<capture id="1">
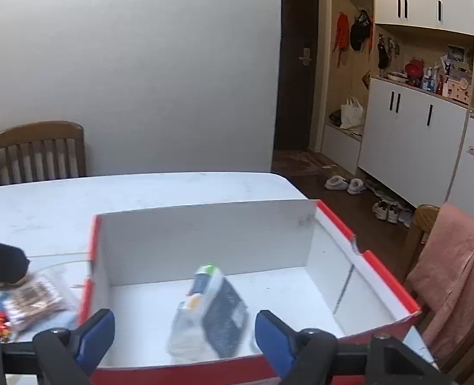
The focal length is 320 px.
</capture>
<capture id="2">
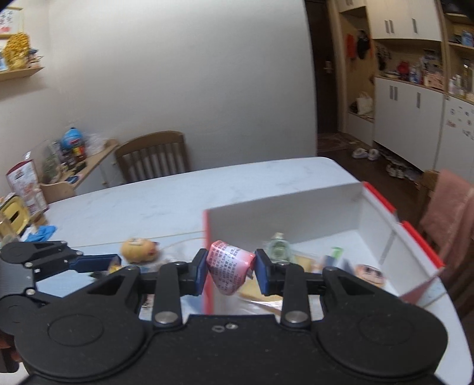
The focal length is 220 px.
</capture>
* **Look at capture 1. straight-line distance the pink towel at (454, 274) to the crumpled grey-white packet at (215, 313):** 0.56 m
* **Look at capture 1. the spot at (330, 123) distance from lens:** 3.11 m
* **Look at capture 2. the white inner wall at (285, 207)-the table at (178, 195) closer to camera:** the white inner wall
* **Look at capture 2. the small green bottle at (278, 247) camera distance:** 0.33 m
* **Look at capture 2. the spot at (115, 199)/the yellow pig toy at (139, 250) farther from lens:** the spot at (115, 199)
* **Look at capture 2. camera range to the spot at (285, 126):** 1.31 m
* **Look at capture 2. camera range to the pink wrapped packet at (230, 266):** 0.12 m
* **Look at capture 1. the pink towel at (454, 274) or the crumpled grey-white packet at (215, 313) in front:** the crumpled grey-white packet
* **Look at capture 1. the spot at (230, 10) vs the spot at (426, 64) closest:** the spot at (230, 10)
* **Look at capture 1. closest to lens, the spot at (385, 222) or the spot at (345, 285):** the spot at (345, 285)
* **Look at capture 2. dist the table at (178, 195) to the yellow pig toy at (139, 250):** 0.25 m
